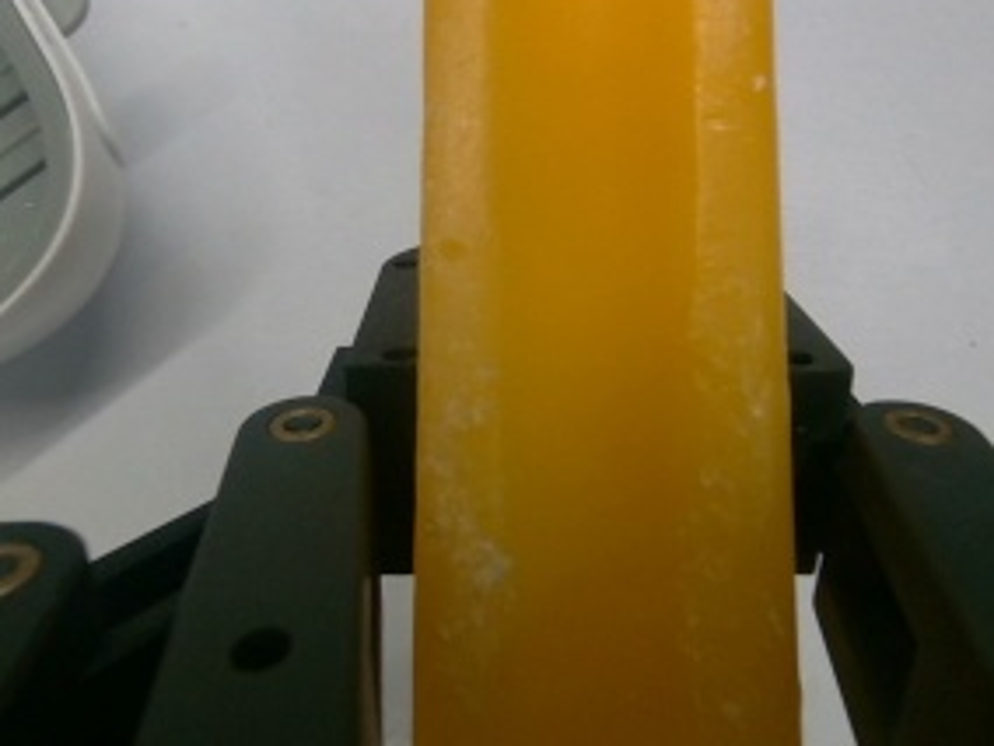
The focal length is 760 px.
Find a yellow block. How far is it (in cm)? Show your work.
Location: (607, 621)
Opposite edges: (421, 325), (782, 325)
Span in the image = 782 - 421 = 361 px
Real span: about 3.5 cm
Depth = focal length * real span / span in the image = 760 * 3.5 / 361 = 7.4 cm
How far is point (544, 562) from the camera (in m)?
0.07
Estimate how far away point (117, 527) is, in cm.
18.5
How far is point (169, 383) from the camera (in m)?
0.19
